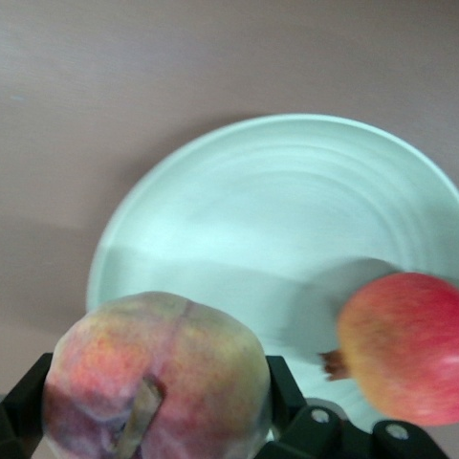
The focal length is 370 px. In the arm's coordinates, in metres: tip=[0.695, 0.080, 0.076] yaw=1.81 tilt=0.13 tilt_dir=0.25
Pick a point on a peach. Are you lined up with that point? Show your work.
Peach: pixel (159, 377)
Going straight down, the gripper lands at: (172, 299)
Gap right in the image ~ 0.000 m
Gap up in the image ~ 0.026 m, after correcting for the viewing angle (in raw pixels, the point is below the landing spot)
Image right, in the arm's axes = (cos(yaw), sin(yaw)) = (cos(1.81), sin(1.81)) = (-0.237, 0.972)
Image up, in the arm's axes = (-sin(yaw), cos(yaw)) = (-0.972, -0.237)
Move = gap right * image right + gap up * image up = 0.000 * (-0.237, 0.972) + 0.026 * (-0.972, -0.237) = (-0.025, -0.006) m
New position = tip + move = (0.695, 0.080) + (-0.025, -0.006) = (0.670, 0.074) m
Distance to move = sqrt((-0.025)**2 + (-0.006)**2) = 0.026 m
Lined up (within 0.02 m)? 0.026 >= 0.02, so no
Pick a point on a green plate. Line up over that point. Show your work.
Green plate: pixel (283, 220)
Going straight down, the gripper lands at: (172, 299)
Gap right in the image ~ 0.068 m
Gap up in the image ~ 0.049 m
Image right, in the arm's axes = (cos(yaw), sin(yaw)) = (cos(1.81), sin(1.81)) = (-0.237, 0.972)
Image up, in the arm's axes = (-sin(yaw), cos(yaw)) = (-0.972, -0.237)
Move = gap right * image right + gap up * image up = 0.068 * (-0.237, 0.972) + 0.049 * (-0.972, -0.237) = (-0.064, 0.054) m
New position = tip + move = (0.695, 0.080) + (-0.064, 0.054) = (0.631, 0.134) m
Distance to move = sqrt((-0.064)**2 + 0.054**2) = 0.084 m
Already lined up (within 0.02 m)? 0.084 >= 0.02, so no
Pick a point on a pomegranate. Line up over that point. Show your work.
Pomegranate: pixel (418, 348)
Going straight down, the gripper lands at: (172, 299)
Gap right in the image ~ 0.118 m
Gap up in the image ~ 0.000 m
Image right, in the arm's axes = (cos(yaw), sin(yaw)) = (cos(1.81), sin(1.81)) = (-0.237, 0.972)
Image up, in the arm's axes = (-sin(yaw), cos(yaw)) = (-0.972, -0.237)
Move = gap right * image right + gap up * image up = 0.118 * (-0.237, 0.972) + 0.000 * (-0.972, -0.237) = (-0.028, 0.115) m
New position = tip + move = (0.695, 0.080) + (-0.028, 0.115) = (0.667, 0.195) m
Distance to move = sqrt((-0.028)**2 + 0.115**2) = 0.118 m
Already lined up (within 0.02 m)? 0.118 >= 0.02, so no
